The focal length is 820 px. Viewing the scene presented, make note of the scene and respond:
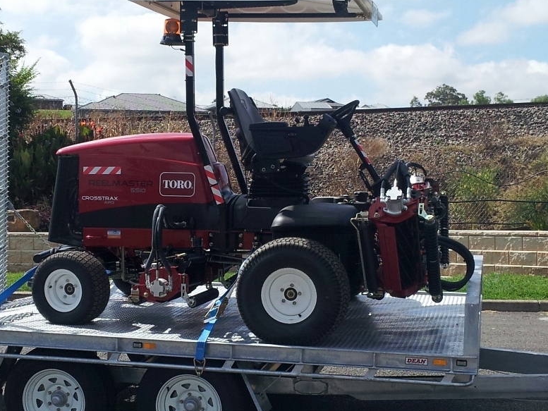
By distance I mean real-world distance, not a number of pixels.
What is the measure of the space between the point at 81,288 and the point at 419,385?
248 centimetres

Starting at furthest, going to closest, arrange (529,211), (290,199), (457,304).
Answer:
(529,211), (457,304), (290,199)

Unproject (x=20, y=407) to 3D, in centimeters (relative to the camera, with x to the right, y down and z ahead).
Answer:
(-172, 138, 548)

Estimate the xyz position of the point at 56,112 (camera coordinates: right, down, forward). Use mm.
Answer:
(-5751, -2458, 21367)

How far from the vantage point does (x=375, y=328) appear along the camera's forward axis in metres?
5.97

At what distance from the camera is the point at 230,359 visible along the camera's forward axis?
201 inches

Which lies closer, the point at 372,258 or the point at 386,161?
the point at 372,258

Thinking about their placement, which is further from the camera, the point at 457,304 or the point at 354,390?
the point at 457,304

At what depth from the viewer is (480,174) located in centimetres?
1604

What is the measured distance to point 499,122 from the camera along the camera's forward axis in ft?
59.0

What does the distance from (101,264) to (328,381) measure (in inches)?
75.3

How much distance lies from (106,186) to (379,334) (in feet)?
7.47

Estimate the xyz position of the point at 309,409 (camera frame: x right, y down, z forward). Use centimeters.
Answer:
(28, 163, 654)

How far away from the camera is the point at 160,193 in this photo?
5998 millimetres

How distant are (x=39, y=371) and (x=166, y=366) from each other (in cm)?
97

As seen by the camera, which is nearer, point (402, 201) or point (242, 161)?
point (402, 201)

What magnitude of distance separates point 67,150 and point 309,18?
2255 mm

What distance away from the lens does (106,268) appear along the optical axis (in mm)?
6275

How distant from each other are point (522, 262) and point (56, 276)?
8504 mm

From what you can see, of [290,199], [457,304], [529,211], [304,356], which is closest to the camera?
[304,356]

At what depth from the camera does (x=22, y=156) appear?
1612 centimetres

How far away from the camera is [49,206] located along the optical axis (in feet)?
52.3

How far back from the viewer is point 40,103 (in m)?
20.5
